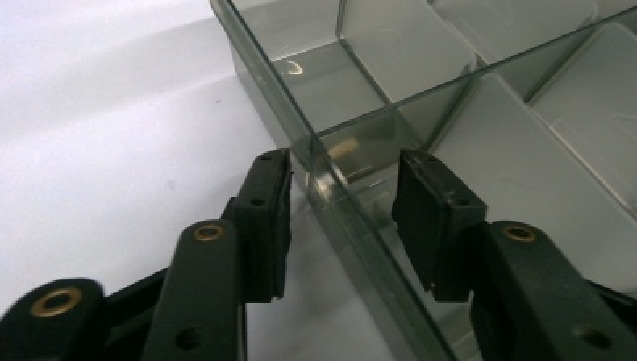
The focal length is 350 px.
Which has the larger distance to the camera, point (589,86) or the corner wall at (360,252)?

point (589,86)

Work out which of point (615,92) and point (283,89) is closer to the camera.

point (283,89)

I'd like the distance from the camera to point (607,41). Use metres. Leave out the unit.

0.102

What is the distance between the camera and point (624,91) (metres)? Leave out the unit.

0.103

